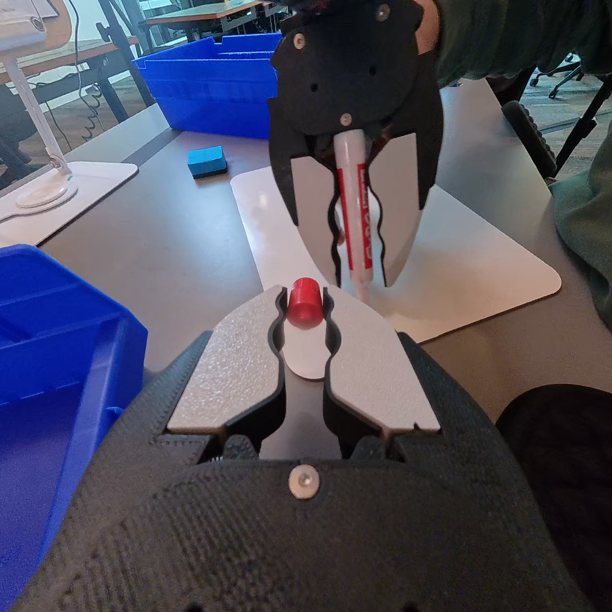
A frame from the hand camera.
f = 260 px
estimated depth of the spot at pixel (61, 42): 12.5 inches
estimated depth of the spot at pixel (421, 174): 5.7 inches
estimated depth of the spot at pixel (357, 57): 5.0 inches
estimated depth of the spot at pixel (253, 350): 3.4 inches
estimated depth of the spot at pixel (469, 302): 7.9 inches
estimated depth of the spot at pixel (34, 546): 5.2 inches
